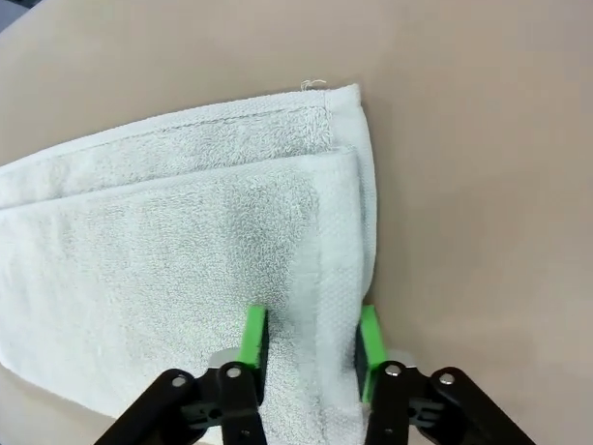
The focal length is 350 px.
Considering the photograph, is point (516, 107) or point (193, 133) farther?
point (193, 133)

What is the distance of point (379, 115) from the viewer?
130mm

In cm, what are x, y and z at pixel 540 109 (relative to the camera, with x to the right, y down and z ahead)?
(9.8, -4.6, 11.2)

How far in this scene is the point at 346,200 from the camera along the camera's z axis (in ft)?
0.445

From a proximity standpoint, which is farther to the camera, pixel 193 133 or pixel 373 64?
pixel 193 133

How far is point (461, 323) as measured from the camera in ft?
0.467

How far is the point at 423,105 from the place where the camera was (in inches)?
4.91

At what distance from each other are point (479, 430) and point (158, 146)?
16.7cm

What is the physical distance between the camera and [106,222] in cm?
17.2

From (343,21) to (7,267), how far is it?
0.296 m

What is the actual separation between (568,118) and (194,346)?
0.697 ft

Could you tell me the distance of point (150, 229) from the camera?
166 millimetres

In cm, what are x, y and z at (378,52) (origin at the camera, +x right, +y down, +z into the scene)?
(3.2, -6.6, 12.3)

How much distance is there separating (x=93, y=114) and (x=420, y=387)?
0.193m

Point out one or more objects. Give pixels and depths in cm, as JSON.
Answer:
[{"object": "cream-white towel", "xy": [175, 251], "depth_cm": 16.6}]

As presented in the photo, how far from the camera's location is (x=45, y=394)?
25.8 centimetres

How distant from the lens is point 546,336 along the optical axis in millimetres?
133

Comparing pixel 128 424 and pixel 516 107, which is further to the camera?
pixel 516 107
